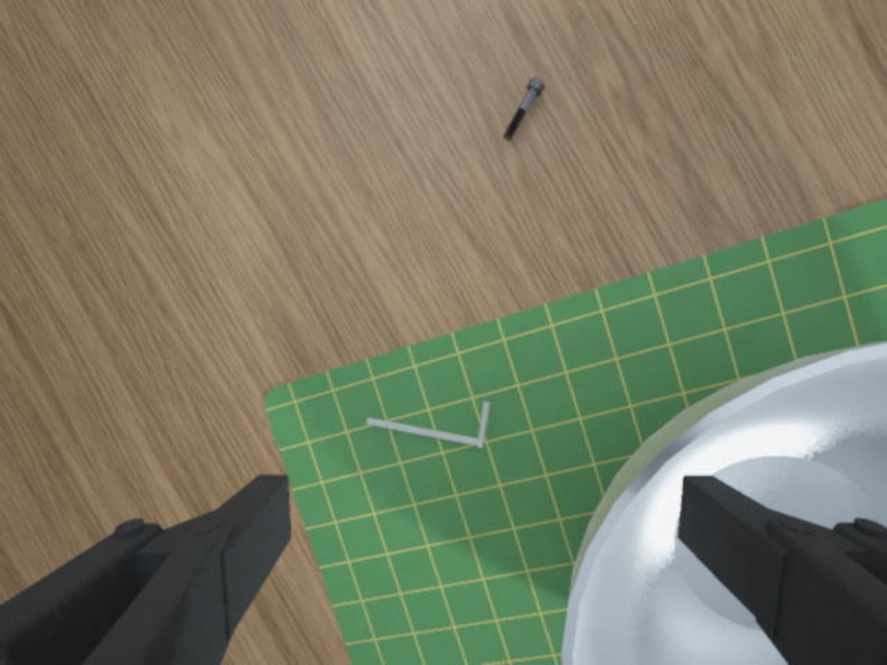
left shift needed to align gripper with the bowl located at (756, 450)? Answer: no
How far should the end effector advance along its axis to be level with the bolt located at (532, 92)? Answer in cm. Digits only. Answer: 6.5
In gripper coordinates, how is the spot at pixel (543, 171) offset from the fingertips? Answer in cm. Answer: right 3.2, up 10.9, forward 6.9
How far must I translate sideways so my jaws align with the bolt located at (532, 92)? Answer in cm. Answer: right 2.5
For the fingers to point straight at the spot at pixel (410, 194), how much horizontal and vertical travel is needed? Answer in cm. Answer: left 2.6, up 10.2
